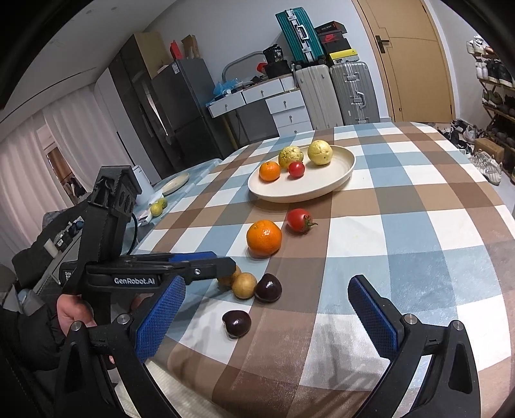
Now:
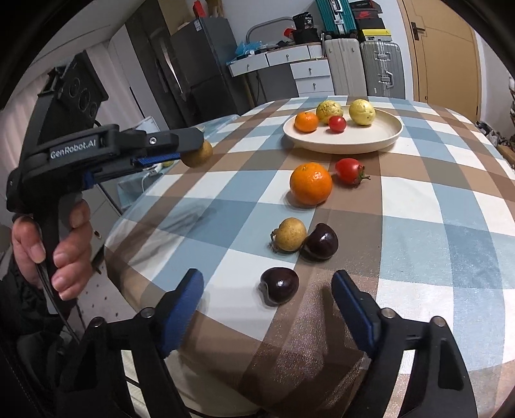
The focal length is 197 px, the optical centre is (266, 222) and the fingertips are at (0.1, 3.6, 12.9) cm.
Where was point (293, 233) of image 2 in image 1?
[243, 285]
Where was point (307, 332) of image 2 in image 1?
[258, 357]
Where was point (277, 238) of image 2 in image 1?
[234, 289]
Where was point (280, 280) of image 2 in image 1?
[236, 320]
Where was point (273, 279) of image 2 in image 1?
[230, 319]
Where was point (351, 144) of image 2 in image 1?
[303, 193]
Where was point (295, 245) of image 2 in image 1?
[246, 294]
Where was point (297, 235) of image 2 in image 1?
[246, 286]
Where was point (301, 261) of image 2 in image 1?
[255, 304]
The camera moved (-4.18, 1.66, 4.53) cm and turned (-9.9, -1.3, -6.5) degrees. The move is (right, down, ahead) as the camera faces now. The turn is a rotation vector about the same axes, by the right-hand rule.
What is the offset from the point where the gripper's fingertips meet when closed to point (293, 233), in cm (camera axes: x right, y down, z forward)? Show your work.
In image 1: (243, 285)
Lens distortion: small
Without the rotation = (243, 285) rotated by (9.9, 1.3, 6.5) degrees = (243, 246)
Disparity in x = 243 - 293 = -50 px
Pixels from centre = 243 - 266 = -23 px
Depth = (focal length * move right - pixels from centre * move ahead) / disparity = (197 * (-4.18) - (-23) * 4.53) / (-50) = (-823.46 - (-104.19)) / (-50) = -719.27 / (-50) = 14.4 cm
Right of the camera = (x - centre x) * depth / focal length = (293 - 266) * 14.4 / 197 = 2.0 cm
Down from the camera = (y - centre y) * depth / focal length = (233 - 222) * 14.4 / 197 = 0.8 cm
Offset = (right, down, depth) - fingertips = (2.0, 0.8, 14.4) - (0.1, 3.6, 12.9) = (1.9, -2.8, 1.5) cm
Would the fingertips close on that exact spot? no
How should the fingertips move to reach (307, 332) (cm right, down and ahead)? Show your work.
In image 1: (258, 357)
Lens distortion: too large to triangulate
Estimated depth ≈ 11.2 cm
Right of the camera ≈ 2.7 cm
Down from the camera ≈ 7.2 cm
Offset = (right, down, depth) - fingertips = (2.7, 7.2, 11.2) - (0.1, 3.6, 12.9) = (2.6, 3.6, -1.7) cm
Would the fingertips close on that exact spot? no
